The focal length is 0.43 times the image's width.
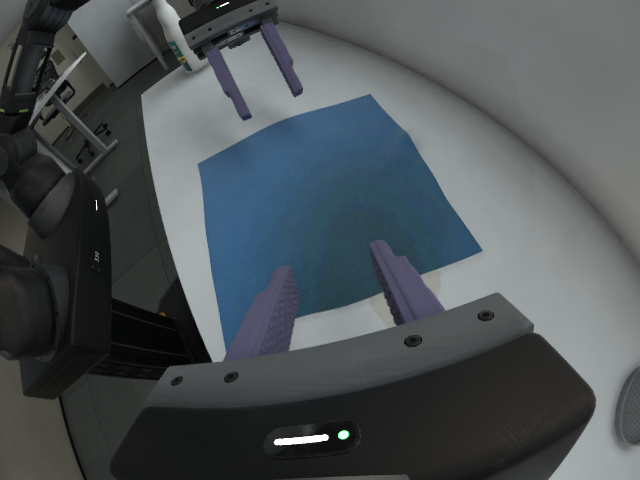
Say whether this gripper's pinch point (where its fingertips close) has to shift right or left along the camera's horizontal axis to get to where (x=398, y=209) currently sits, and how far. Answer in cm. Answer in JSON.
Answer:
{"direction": "right", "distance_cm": 6.3}

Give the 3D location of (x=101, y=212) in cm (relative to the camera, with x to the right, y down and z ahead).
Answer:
(-43.9, -5.5, 43.0)

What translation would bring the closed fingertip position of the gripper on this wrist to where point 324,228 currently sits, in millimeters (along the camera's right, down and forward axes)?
(-5, -31, 68)

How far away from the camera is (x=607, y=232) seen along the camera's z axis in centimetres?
17.7

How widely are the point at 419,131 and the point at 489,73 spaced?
113 mm

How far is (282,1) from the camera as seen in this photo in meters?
0.461

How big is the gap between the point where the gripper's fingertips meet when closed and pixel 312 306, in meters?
0.054

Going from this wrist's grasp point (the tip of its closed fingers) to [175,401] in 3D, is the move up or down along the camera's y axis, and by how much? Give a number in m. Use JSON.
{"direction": "down", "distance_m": 0.026}

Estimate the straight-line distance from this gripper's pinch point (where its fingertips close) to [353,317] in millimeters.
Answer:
54

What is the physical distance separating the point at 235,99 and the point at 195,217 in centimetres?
14.2

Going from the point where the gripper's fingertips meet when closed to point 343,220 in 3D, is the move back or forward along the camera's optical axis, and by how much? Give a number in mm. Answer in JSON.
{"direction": "forward", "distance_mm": 67}

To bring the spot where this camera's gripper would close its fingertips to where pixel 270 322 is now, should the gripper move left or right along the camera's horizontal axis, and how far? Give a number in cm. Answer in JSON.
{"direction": "left", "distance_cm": 3.1}

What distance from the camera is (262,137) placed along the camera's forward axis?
329 millimetres

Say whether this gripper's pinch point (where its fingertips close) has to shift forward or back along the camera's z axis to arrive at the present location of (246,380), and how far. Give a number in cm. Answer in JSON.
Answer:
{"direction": "back", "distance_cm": 11.9}

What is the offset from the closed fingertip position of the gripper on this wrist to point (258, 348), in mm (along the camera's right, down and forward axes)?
(-33, 22, -86)

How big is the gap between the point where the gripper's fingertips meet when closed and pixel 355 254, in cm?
5.5

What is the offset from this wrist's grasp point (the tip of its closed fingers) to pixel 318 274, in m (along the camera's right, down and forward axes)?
(-0.010, 0.009, 0.050)

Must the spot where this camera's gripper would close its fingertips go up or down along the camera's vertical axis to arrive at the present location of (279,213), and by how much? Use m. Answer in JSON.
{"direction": "up", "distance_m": 0.047}

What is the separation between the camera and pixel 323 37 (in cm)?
43.8

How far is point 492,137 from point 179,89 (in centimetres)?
58.9
